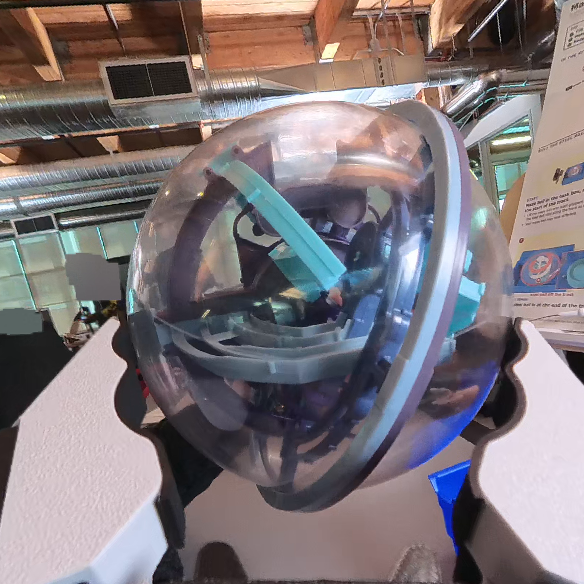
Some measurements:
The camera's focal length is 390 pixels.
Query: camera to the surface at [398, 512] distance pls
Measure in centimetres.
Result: 40.6 cm
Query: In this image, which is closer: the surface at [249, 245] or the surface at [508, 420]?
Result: the surface at [508, 420]
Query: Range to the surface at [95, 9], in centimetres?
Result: 367.5 cm
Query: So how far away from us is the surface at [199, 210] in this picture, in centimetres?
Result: 12.7 cm
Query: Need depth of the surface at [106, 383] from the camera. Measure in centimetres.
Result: 9.5 cm
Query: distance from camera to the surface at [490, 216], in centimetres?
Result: 12.1 cm
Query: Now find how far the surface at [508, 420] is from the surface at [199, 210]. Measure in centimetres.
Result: 10.5 cm
